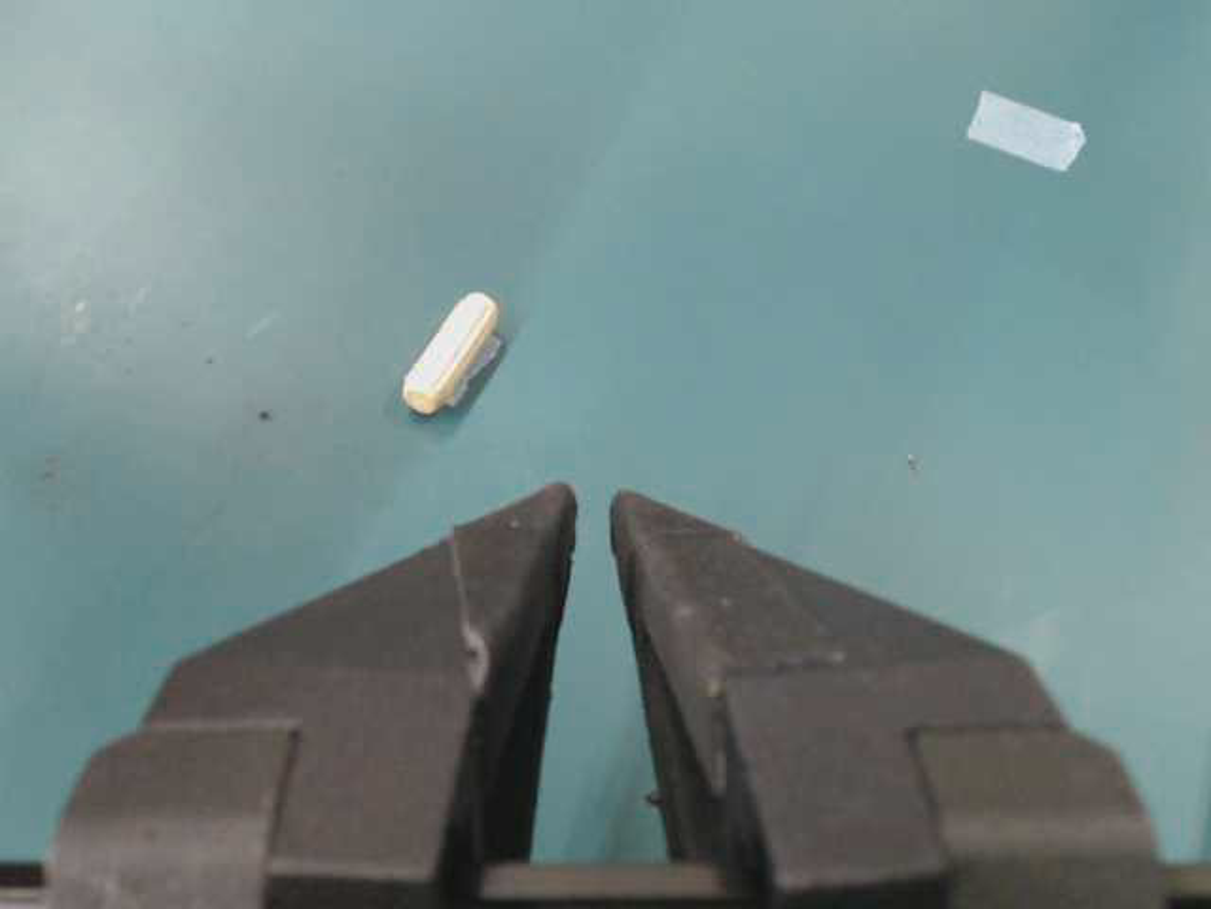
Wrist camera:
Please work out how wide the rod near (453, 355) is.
Approx. 1.1 centimetres
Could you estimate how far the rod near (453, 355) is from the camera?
Approx. 21.2 centimetres
